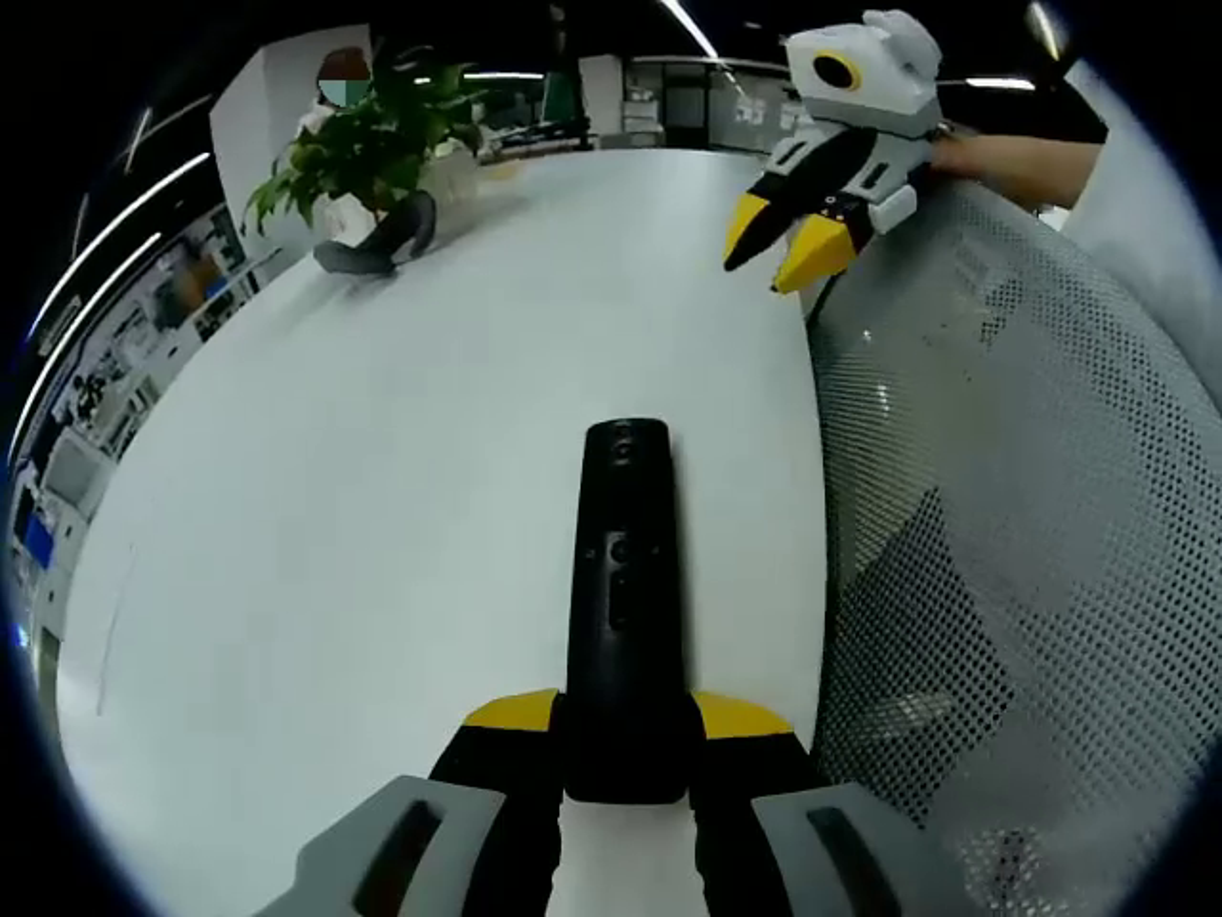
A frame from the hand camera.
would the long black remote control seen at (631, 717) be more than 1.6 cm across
Yes.
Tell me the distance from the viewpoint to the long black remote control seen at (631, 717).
About 10.3 cm from the camera.
